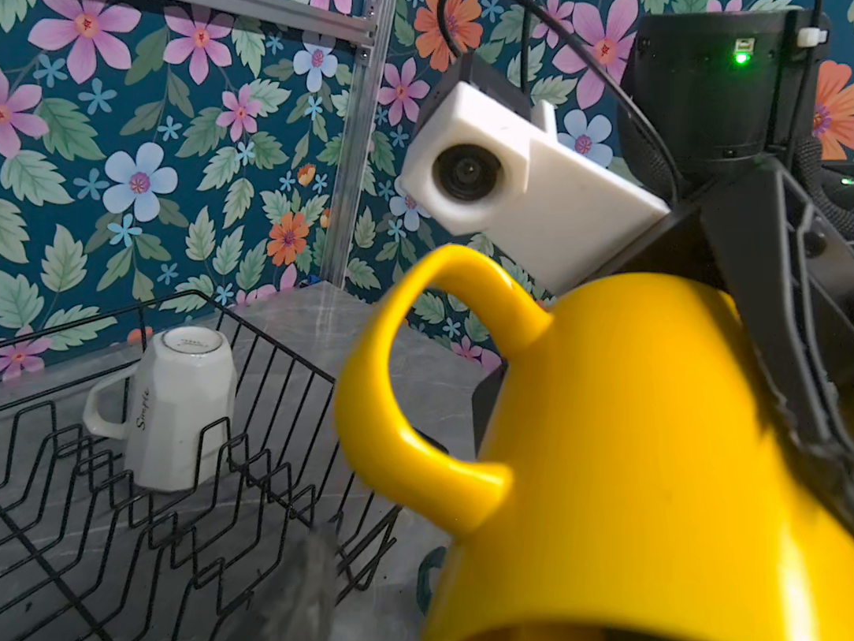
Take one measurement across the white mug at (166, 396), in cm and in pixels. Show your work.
Physical span: about 9.8 cm
Edges: (138, 361), (216, 458)
Apparent span = sqrt((216 - 138)^2 + (458 - 361)^2) = 124 px
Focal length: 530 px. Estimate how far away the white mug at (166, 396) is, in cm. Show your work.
Depth = focal length * physical span / apparent span = 530 * 9.8 / 124 = 41.9 cm
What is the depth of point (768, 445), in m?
0.09
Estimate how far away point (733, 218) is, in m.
0.14
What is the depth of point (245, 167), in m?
0.74
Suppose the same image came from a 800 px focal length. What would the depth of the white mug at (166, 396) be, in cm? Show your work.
Depth = focal length * physical span / apparent span = 800 * 9.8 / 124 = 63.2 cm
